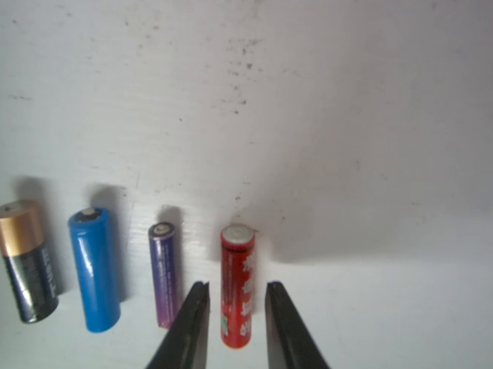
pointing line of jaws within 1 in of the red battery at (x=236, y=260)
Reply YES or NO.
YES
